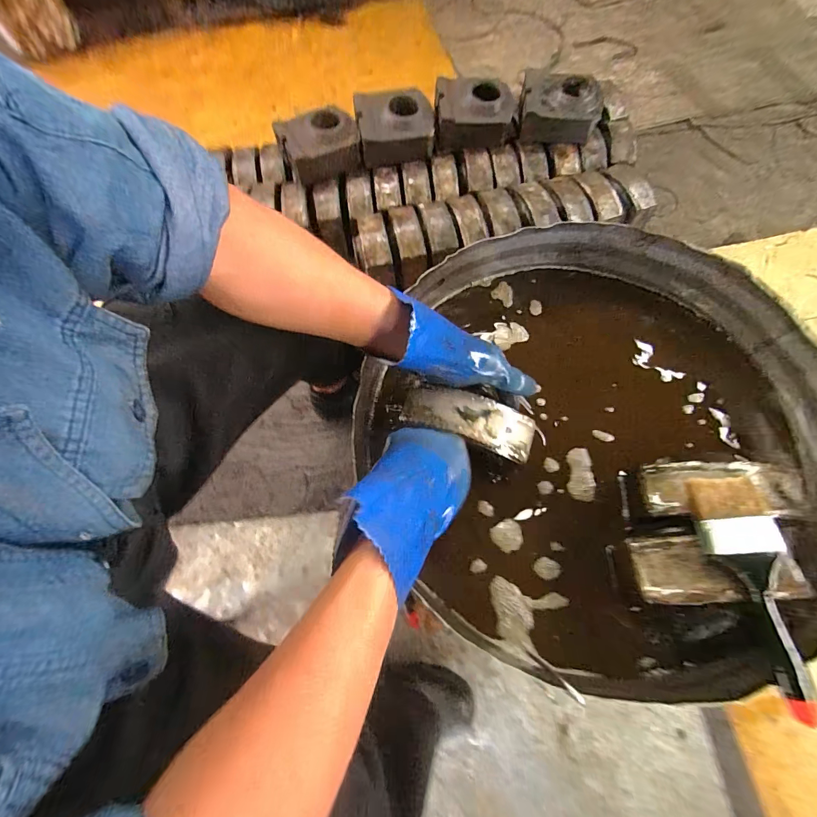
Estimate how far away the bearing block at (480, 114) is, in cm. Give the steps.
Edge pixels: (435, 110), (515, 110)
Real size ≈ 20.0 cm
Apparent size = 515 − 435 = 80 px
Focal length ≈ 380 px
Distance from the camera = focal length × real size ÷ apparent size = 380 × 20.0 ÷ 80 = 95.0 cm
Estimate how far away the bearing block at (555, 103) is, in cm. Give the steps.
Edge pixels: (519, 107), (603, 107)
Real size ≈ 20.8 cm
Apparent size = 603 − 519 = 84 px
Distance from the camera = focal length × real size ÷ apparent size = 380 × 20.8 ÷ 84 = 94.1 cm
